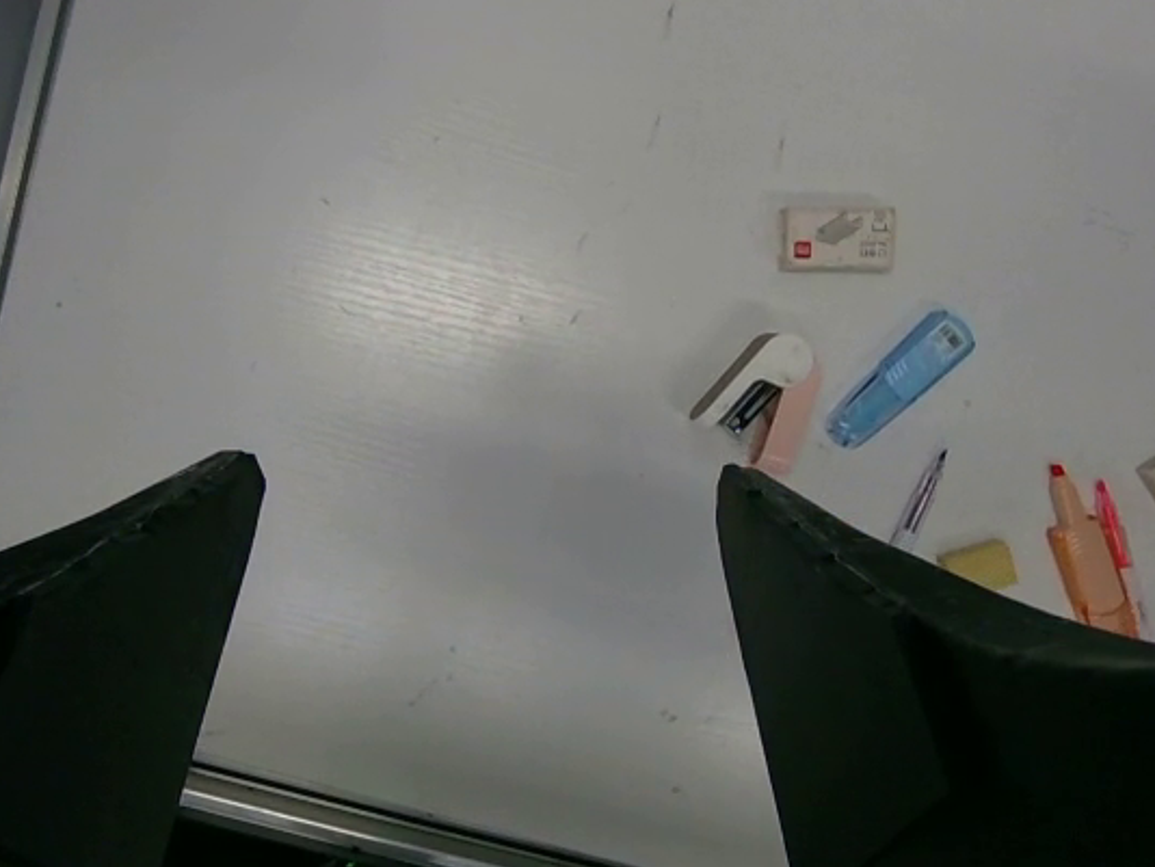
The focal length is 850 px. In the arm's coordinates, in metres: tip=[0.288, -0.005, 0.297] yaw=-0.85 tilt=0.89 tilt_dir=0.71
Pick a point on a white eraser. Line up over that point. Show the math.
White eraser: pixel (846, 238)
Where the gripper would land: (501, 417)
Gap right in the picture ≈ 0.168 m
Gap up in the picture ≈ 0.090 m
Picture right, in the arm's axes = (cos(yaw), sin(yaw)) = (cos(-0.85), sin(-0.85)) = (0.660, -0.751)
Picture up, in the arm's axes = (-sin(yaw), cos(yaw)) = (0.751, 0.660)
Move = gap right * picture right + gap up * picture up = 0.168 * (0.660, -0.751) + 0.090 * (0.751, 0.660) = (0.178, -0.067) m
Target = tip + move = (0.288, -0.005) + (0.178, -0.067) = (0.466, -0.072) m
Length of the move = sqrt(0.178^2 + (-0.067)^2) = 0.190 m
Already lined up (within 0.02 m)? 0.190 >= 0.02, so no
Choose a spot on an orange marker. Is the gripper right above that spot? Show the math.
Orange marker: pixel (1086, 567)
Where the gripper would land: (501, 417)
Gap right in the picture ≈ 0.296 m
Gap up in the picture ≈ -0.072 m
Picture right, in the arm's axes = (cos(yaw), sin(yaw)) = (cos(-0.85), sin(-0.85)) = (0.660, -0.751)
Picture up, in the arm's axes = (-sin(yaw), cos(yaw)) = (0.751, 0.660)
Move = gap right * picture right + gap up * picture up = 0.296 * (0.660, -0.751) + (-0.072) * (0.751, 0.660) = (0.141, -0.270) m
Target = tip + move = (0.288, -0.005) + (0.141, -0.270) = (0.429, -0.275) m
Length of the move = sqrt(0.141^2 + (-0.270)^2) = 0.305 m
Lined up (within 0.02 m)? 0.305 >= 0.02, so no
